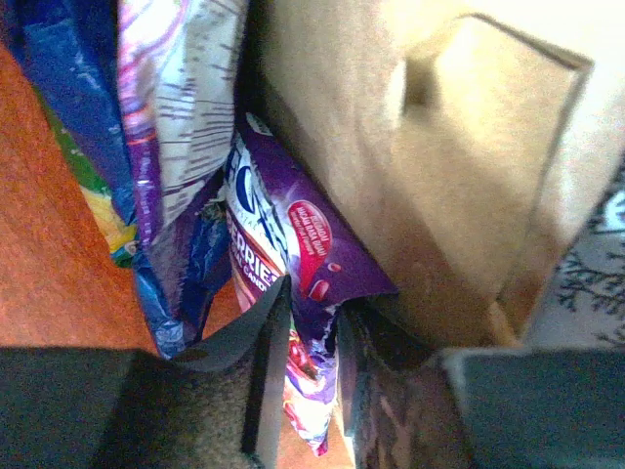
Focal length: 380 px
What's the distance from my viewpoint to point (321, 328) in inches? 4.5 inches.
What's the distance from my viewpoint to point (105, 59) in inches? 4.6 inches.
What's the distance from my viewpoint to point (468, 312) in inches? 3.1 inches.
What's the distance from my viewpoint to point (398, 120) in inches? 3.2 inches.
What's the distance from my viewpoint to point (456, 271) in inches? 3.0 inches.
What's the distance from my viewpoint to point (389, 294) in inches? 4.3 inches.
